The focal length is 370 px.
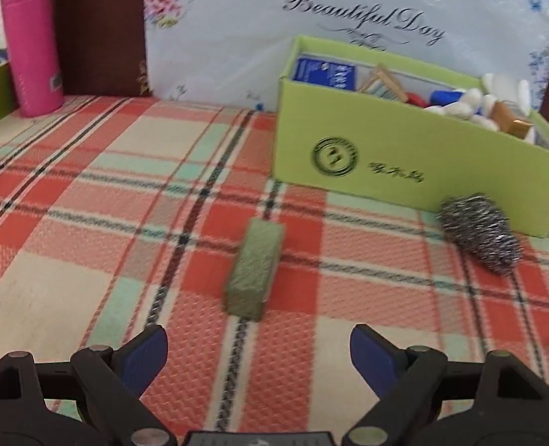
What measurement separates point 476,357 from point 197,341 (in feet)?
0.56

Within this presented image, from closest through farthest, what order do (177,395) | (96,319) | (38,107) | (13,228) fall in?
(177,395) < (96,319) < (13,228) < (38,107)

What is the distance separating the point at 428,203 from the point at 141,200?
0.759ft

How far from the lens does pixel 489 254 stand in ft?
0.80

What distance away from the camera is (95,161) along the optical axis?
0.30 meters

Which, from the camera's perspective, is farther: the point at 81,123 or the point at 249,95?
the point at 249,95

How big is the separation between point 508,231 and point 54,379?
293 millimetres

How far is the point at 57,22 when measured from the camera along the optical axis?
0.36 metres

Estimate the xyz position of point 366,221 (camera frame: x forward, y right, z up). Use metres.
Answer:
(0.279, 0.071, 0.002)

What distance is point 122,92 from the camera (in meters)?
0.42

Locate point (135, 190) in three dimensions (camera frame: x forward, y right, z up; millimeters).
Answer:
(274, -109, 26)

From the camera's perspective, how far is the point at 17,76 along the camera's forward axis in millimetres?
344

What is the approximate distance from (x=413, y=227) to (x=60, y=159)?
0.32 meters

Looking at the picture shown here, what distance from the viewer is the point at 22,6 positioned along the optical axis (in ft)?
0.94

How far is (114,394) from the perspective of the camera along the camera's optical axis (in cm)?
7.0

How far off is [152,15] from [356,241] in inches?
12.92

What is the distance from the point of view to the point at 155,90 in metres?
0.42

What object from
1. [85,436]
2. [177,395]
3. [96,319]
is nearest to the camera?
[85,436]

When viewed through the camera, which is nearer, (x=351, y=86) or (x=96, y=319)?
(x=96, y=319)

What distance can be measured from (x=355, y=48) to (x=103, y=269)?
1.073 feet

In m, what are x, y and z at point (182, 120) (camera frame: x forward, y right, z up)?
(0.372, -0.097, 0.110)

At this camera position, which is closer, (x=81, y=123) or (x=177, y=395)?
(x=177, y=395)

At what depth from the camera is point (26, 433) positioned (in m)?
0.05
